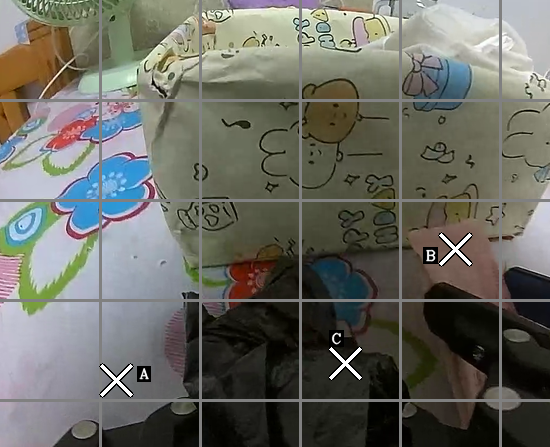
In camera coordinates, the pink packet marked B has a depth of 4.6 inches.
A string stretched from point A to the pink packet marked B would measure 5.7 inches.
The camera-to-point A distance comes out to 4.5 inches.
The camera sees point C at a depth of 2.3 inches.
